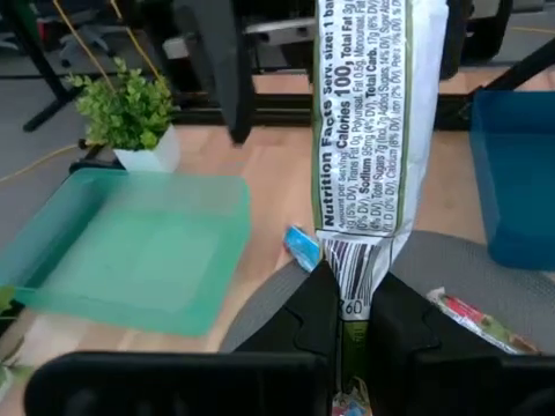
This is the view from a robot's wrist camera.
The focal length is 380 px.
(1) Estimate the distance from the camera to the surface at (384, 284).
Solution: About 3.3 inches.
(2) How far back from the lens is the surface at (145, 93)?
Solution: Around 20.0 inches.
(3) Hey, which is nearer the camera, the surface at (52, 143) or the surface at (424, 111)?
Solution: Going with the surface at (424, 111).
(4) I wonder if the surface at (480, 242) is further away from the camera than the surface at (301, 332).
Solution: yep
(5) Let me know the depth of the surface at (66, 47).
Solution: Roughly 134.1 inches from the viewpoint.
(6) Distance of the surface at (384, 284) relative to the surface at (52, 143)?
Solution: Close to 110.0 inches.
